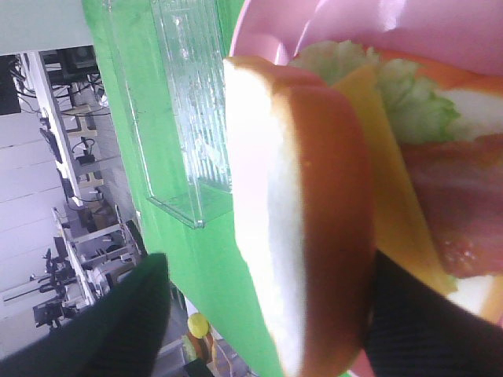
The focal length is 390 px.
- From the jaws, how far left or right is the white bread slice at (299, 153)?
- 1.2 cm right
- Work out how far the white bread slice at (299, 153) is from the camera's viewpoint.
A: 21.4 cm B: 4.5 cm C: 2.1 cm D: 9.8 cm
- D
- In the image, to point at the white bread slice at (299, 153), up or down for the end effector?
A: up B: down
- A
